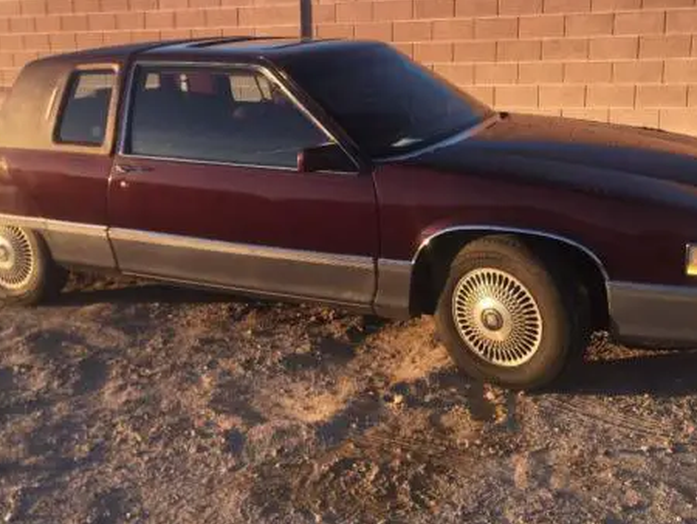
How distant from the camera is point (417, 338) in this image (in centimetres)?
479

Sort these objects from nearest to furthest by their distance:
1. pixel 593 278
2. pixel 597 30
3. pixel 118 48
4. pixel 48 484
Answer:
pixel 48 484
pixel 593 278
pixel 118 48
pixel 597 30

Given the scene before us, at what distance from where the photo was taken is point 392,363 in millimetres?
4512

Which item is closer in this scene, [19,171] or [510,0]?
[19,171]

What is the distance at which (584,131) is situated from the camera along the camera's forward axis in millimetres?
4766

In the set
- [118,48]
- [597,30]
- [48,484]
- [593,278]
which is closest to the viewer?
[48,484]

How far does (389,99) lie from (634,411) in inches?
77.0

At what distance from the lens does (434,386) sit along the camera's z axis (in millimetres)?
4203

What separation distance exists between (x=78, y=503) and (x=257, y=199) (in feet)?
5.68

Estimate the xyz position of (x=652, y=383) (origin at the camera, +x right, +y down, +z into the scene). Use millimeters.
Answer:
(1411, 562, 4201)

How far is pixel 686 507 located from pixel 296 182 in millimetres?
2203

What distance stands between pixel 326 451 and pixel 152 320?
6.27 ft

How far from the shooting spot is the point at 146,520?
10.4ft

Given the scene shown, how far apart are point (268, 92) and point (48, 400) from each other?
6.07 ft

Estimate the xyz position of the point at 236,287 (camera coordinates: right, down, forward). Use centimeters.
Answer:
(-59, 13, 465)

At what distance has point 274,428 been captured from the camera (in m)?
3.83

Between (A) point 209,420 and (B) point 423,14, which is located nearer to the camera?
(A) point 209,420

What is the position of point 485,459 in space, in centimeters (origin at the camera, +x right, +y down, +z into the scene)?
(54, 77, 355)

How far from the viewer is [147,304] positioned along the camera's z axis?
17.9 feet

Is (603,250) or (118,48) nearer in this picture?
(603,250)

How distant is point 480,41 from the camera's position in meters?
9.64

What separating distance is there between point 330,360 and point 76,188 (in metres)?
1.74

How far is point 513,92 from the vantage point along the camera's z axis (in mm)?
9666
